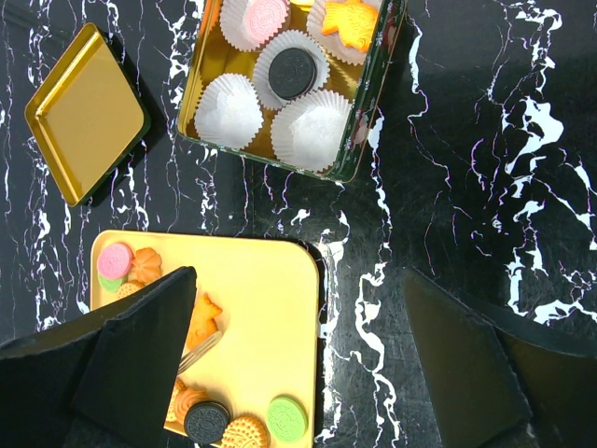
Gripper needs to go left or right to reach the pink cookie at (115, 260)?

left

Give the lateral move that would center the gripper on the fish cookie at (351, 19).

right by 44 mm

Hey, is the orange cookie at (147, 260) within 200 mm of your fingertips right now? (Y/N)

N

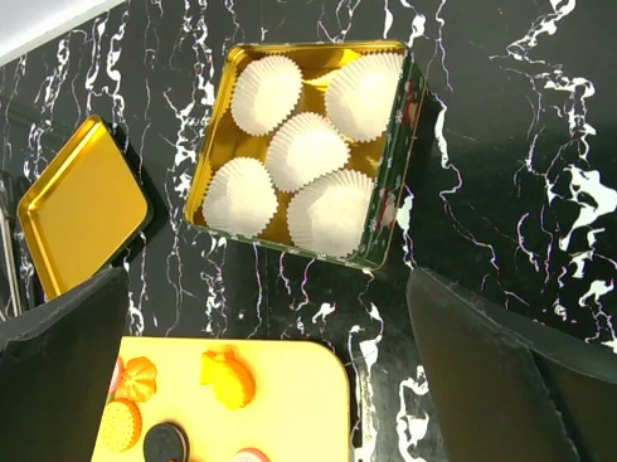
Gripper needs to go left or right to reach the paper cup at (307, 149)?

right

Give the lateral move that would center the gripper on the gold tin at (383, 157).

right by 81 mm

